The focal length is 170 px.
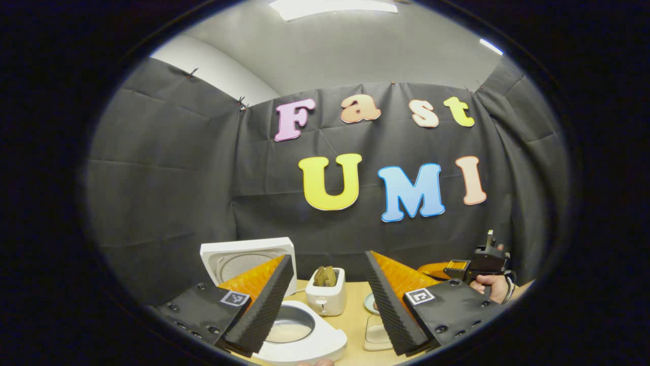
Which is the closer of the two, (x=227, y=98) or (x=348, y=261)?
(x=348, y=261)

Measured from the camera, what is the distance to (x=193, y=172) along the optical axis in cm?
76.6

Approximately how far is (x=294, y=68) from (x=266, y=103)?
68.61 inches

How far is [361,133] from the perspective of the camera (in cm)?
92.3

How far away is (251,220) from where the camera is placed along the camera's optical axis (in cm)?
99.2

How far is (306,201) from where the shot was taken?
3.049ft

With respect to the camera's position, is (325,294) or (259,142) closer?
(325,294)

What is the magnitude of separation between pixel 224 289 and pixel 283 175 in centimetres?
95.6

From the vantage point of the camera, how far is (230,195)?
1.03 m

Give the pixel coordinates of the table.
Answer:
(351,325)

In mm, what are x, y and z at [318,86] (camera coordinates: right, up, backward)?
(-128, 2140, -2569)

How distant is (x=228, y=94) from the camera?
1.04 meters

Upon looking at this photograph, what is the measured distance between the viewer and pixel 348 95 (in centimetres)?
99.9

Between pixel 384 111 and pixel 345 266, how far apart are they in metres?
1.11

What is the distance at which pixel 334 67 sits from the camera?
2056 millimetres

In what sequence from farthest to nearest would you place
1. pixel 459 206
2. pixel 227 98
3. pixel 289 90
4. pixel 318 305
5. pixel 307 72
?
pixel 289 90 → pixel 307 72 → pixel 227 98 → pixel 459 206 → pixel 318 305

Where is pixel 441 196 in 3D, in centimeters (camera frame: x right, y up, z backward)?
(64.0, -7.2, -72.7)

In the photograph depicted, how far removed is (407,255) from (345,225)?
0.41 meters
